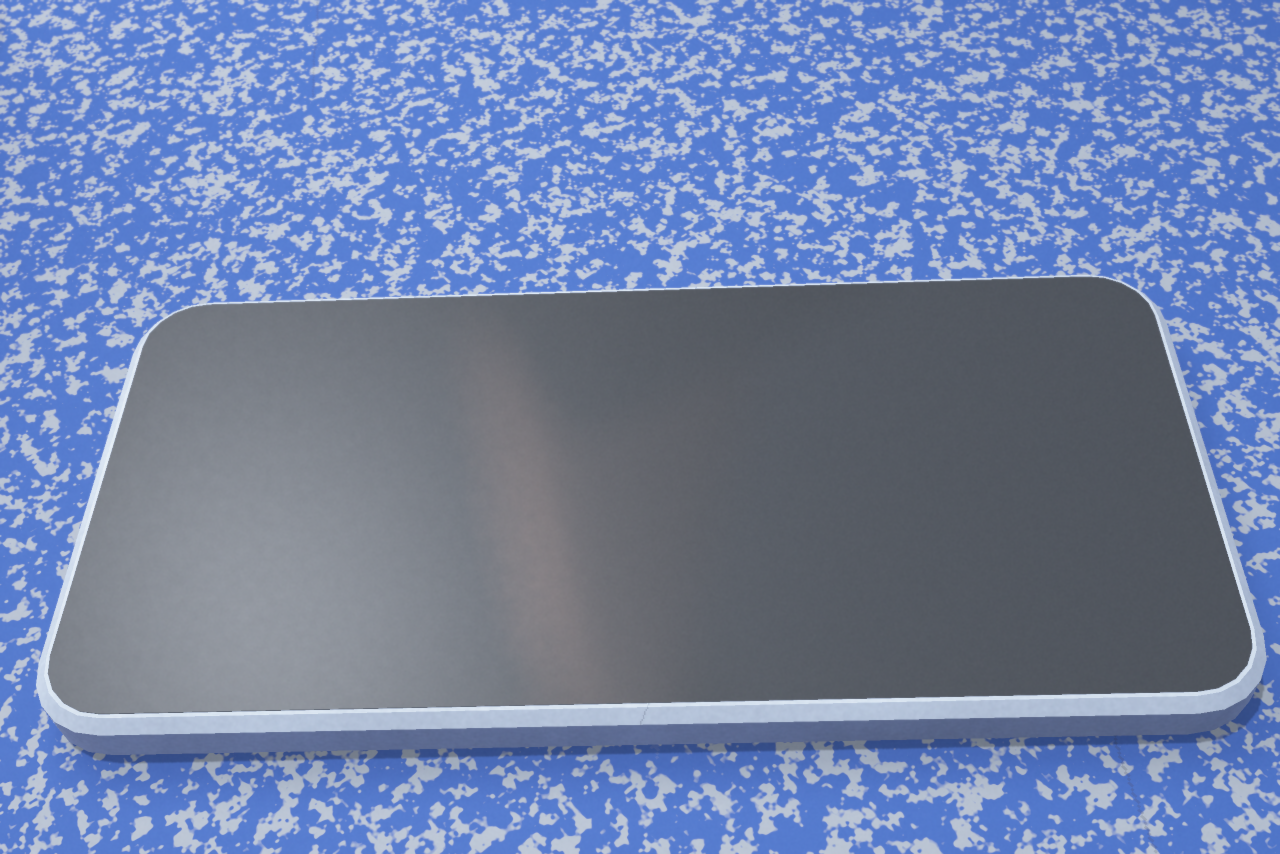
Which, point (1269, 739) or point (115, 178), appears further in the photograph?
point (115, 178)

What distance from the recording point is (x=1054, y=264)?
22.8 centimetres

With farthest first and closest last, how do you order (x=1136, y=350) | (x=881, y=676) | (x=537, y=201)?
(x=537, y=201), (x=1136, y=350), (x=881, y=676)

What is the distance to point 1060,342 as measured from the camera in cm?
20.6

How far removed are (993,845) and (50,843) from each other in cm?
11.1

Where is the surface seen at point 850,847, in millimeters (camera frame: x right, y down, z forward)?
(24, 48, 169)

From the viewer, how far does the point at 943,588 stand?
0.595 ft

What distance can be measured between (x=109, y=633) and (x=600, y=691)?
0.062 m

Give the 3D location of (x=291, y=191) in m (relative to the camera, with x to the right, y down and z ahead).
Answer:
(-0.059, -0.040, 0.248)

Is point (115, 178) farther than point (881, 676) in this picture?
Yes

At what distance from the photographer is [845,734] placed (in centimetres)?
17.5

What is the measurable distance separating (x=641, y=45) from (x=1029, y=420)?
0.112 metres

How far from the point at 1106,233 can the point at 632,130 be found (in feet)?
0.264

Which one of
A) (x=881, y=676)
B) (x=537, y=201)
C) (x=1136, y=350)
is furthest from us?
(x=537, y=201)

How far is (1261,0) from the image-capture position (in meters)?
0.268

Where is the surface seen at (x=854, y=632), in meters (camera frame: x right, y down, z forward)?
(0.026, 0.025, 0.178)

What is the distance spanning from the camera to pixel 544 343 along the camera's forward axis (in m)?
0.211

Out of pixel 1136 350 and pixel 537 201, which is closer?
pixel 1136 350

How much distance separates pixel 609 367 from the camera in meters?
0.207

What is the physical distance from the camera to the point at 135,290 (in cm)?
23.4

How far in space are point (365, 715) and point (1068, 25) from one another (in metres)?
0.179

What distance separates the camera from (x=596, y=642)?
179mm

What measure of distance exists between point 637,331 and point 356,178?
67mm
